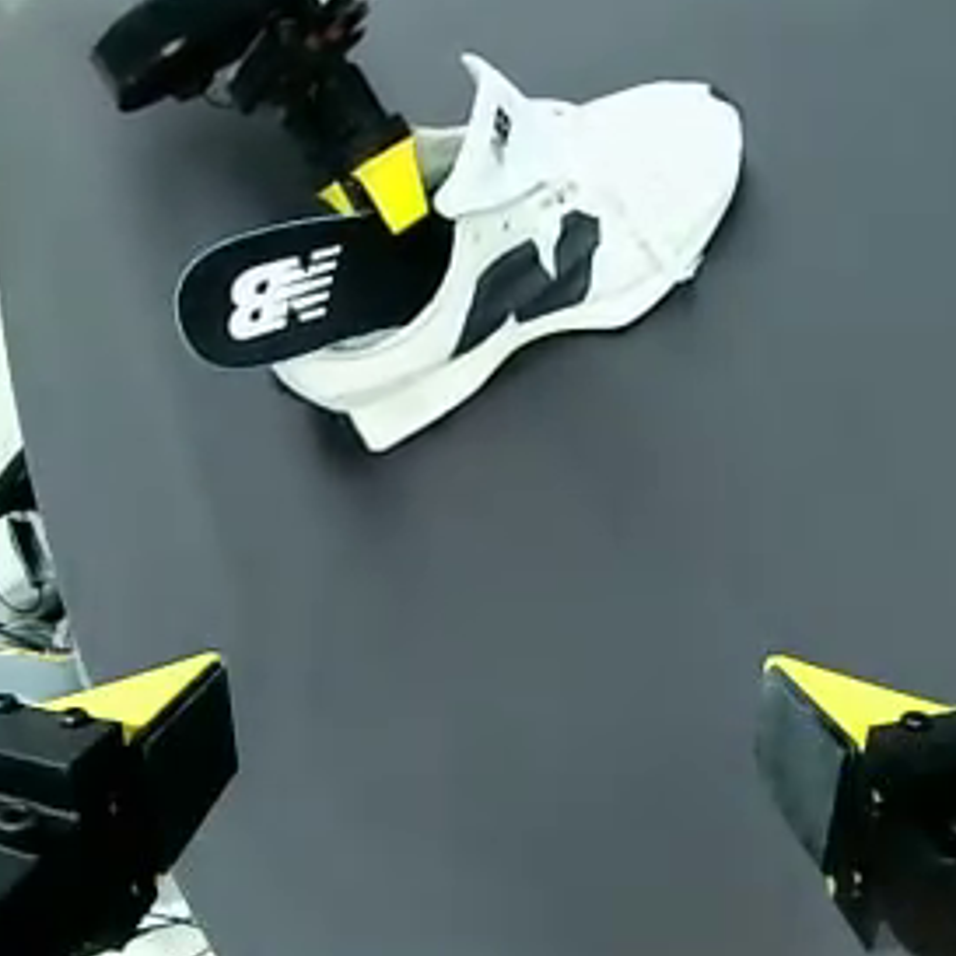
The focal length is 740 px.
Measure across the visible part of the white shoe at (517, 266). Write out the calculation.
Real size ≈ 22.3 cm
Edge pixels: (420, 429), (622, 93)
Size in pixels = sqrt((622 - 420)^2 + (429 - 93)^2) = 392 px
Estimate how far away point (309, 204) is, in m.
0.478
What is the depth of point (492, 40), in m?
0.487
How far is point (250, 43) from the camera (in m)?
0.288
